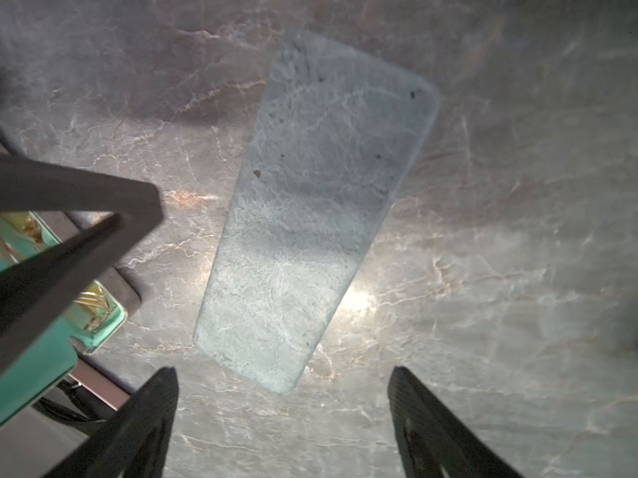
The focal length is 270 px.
To get the tool pointing straight at the case, which way do I go and by how much in cm? A rough figure will do. Answer: Right: 2 centimeters, then up: 3 centimeters
How far should the end effector advance along its axis to be level with the case in cm? A rough figure will do. Answer: 8 centimeters
